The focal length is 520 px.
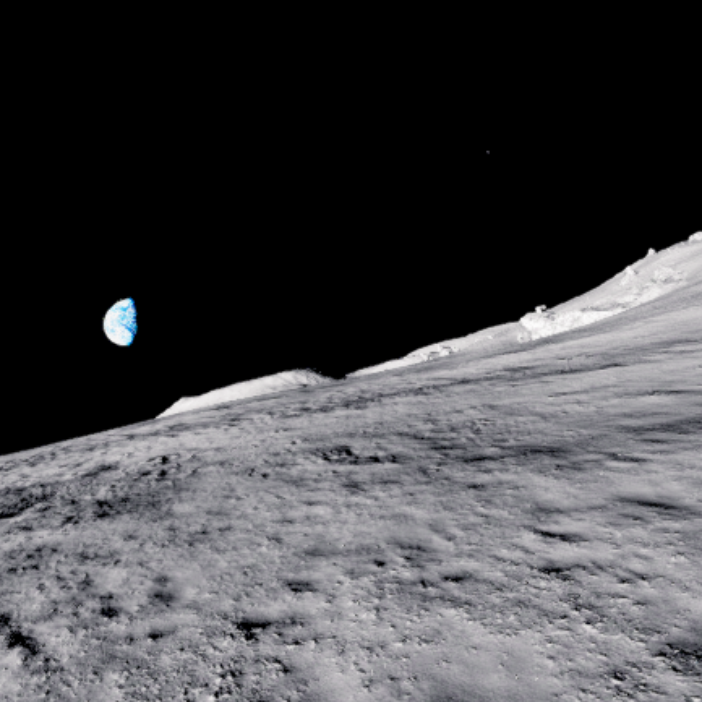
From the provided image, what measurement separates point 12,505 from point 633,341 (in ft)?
110

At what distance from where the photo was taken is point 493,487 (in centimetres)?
1088

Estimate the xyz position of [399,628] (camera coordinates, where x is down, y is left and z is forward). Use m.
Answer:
(3.36, -0.60, 6.25)

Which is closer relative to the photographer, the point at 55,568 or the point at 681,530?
the point at 681,530

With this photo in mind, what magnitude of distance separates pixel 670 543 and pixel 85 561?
35.1 feet

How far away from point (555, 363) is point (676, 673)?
26.7 meters

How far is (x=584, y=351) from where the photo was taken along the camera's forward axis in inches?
1295

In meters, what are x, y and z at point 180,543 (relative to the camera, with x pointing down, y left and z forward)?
(3.99, 3.48, 10.78)

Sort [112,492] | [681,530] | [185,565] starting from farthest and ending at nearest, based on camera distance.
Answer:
[112,492] > [185,565] > [681,530]

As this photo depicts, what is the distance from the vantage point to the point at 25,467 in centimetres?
3721

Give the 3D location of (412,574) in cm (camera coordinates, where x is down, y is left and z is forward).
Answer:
(328, -91, 755)

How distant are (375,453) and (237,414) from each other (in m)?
28.3

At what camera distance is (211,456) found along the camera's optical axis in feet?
70.8

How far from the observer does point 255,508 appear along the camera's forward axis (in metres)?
12.4

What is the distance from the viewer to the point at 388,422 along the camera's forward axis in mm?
21455

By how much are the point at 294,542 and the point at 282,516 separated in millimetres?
1747

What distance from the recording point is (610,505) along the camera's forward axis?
29.1 feet

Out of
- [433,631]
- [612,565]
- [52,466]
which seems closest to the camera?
[433,631]

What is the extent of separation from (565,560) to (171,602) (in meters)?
5.91

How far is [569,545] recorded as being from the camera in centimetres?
762

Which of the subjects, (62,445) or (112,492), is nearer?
(112,492)

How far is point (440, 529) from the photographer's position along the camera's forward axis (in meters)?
9.08

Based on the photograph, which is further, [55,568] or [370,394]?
[370,394]
